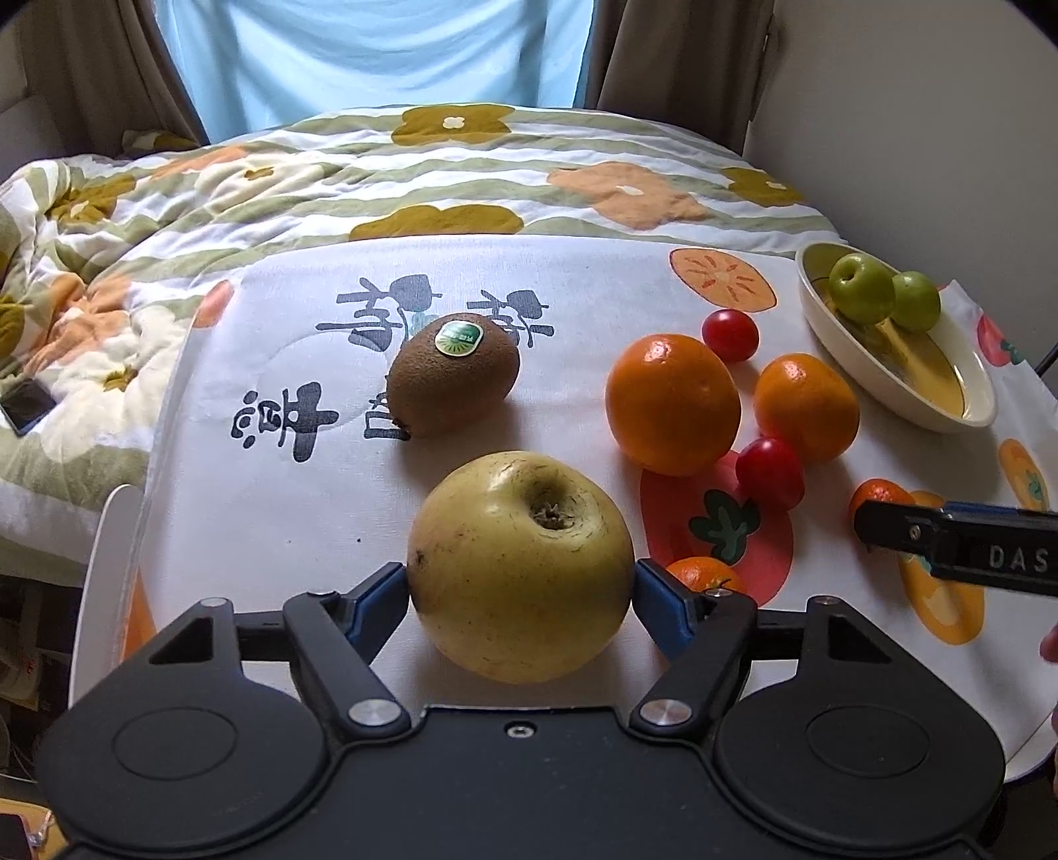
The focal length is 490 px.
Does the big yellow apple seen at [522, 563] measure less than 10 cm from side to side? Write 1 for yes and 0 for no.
1

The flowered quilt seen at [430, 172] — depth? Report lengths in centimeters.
From the lens, the flowered quilt seen at [430, 172] is about 78.4 cm away.

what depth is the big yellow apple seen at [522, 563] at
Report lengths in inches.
From the lens, the big yellow apple seen at [522, 563] is about 4.7 in away.

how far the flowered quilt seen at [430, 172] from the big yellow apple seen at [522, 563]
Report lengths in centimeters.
The flowered quilt seen at [430, 172] and the big yellow apple seen at [522, 563] are 87.9 cm apart.

